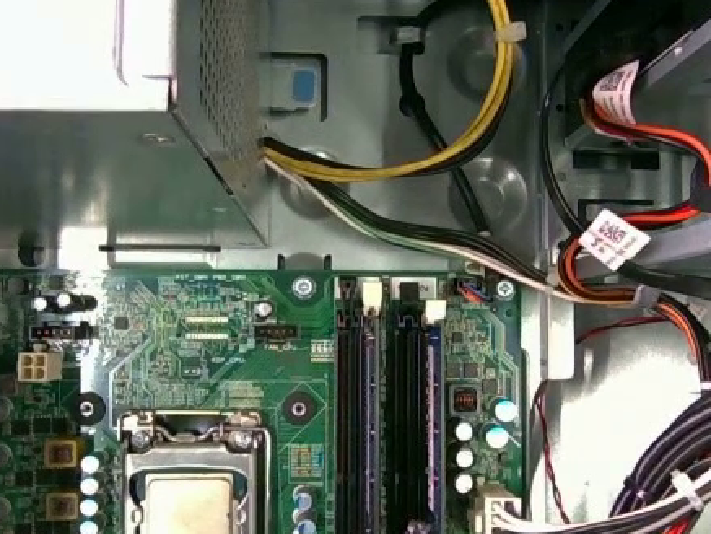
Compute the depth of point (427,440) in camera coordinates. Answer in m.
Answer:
Roughly 0.215 m
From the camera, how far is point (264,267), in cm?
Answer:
Roughly 24.1 cm
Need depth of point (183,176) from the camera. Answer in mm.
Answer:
Roughly 132 mm
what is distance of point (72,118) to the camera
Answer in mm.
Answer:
Roughly 95 mm
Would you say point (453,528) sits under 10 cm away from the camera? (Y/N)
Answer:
N
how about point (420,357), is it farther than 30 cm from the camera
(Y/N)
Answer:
N
